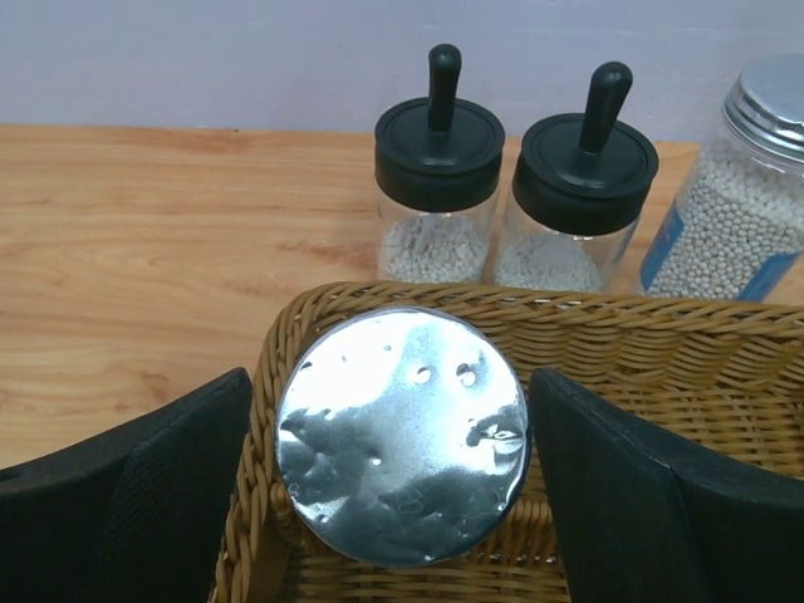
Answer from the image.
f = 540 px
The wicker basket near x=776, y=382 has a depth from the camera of 27.1 centimeters.
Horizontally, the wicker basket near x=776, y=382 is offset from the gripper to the right.
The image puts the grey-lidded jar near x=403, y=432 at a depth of 11.7 centimeters.
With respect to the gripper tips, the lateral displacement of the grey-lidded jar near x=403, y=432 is 0.4 centimeters right.
